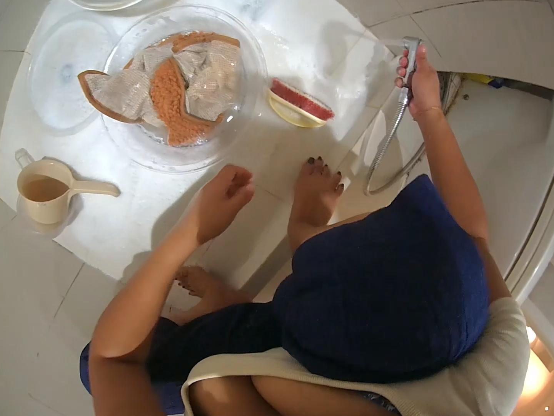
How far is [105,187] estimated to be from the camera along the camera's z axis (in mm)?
428

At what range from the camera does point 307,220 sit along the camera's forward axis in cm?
47.8

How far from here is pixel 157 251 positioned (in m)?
0.246

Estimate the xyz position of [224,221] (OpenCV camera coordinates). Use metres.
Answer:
(-0.064, 0.017, 0.285)

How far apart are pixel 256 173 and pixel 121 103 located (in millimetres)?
309

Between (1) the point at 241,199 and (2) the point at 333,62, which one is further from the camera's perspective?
(2) the point at 333,62

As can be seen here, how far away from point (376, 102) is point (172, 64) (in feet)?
1.466

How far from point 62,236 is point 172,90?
552 millimetres

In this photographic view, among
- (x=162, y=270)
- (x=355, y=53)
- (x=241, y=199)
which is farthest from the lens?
(x=355, y=53)

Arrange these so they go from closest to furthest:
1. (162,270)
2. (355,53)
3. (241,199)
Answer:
(162,270) → (241,199) → (355,53)

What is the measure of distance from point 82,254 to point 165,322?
407 mm

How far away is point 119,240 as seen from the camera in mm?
513

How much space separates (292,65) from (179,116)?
25.4 centimetres

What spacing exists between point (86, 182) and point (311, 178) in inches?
19.71

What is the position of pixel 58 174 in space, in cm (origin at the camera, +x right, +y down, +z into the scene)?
(-51.2, -7.7, 37.5)

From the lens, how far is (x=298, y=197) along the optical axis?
0.480 meters

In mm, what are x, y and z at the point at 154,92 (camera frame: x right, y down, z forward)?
(-210, -201, 333)

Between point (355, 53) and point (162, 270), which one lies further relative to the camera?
point (355, 53)

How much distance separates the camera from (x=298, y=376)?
152mm

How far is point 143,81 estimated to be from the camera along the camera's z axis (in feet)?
1.023

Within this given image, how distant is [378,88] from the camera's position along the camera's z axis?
471mm

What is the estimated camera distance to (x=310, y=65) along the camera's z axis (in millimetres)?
429
